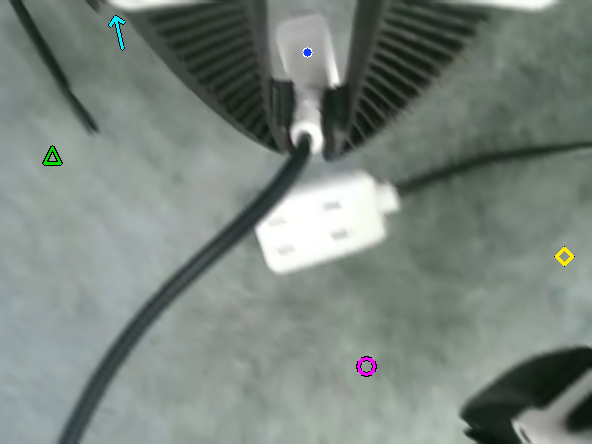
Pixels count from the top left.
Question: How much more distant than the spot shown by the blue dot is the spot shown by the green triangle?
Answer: 7.1 cm

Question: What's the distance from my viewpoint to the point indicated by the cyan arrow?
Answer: 18.9 cm

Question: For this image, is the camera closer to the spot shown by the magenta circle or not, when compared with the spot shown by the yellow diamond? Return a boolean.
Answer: False

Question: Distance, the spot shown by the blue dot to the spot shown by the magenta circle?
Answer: 16.5 cm

